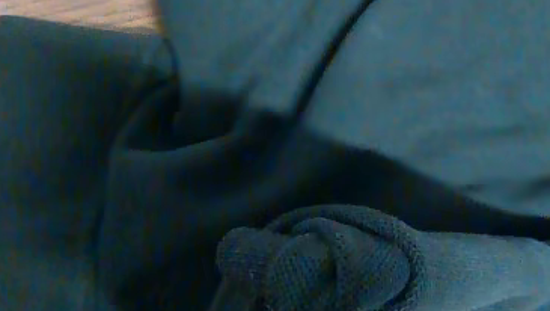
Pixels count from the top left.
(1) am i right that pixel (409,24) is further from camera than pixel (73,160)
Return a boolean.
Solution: true
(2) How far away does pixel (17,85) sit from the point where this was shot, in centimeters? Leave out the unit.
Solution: 21.5
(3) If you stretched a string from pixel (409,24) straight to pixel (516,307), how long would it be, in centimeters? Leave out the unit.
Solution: 14.8
